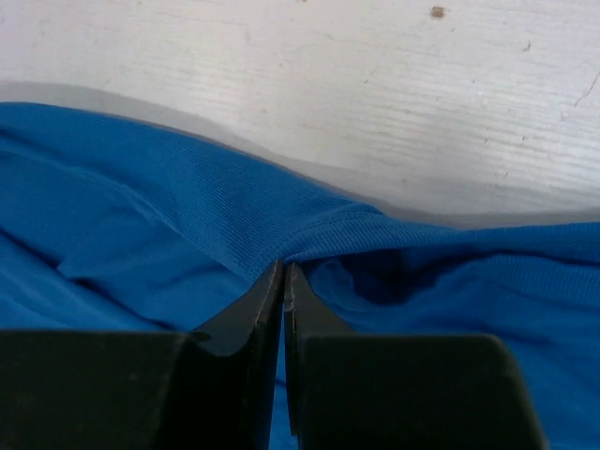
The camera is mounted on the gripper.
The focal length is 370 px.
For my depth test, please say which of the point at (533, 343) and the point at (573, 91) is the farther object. point at (533, 343)
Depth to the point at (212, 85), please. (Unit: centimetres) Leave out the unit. 22.5
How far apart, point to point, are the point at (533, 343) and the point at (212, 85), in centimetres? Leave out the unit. 23.1
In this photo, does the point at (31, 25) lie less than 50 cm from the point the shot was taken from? Yes
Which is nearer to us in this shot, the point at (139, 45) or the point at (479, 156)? point at (479, 156)
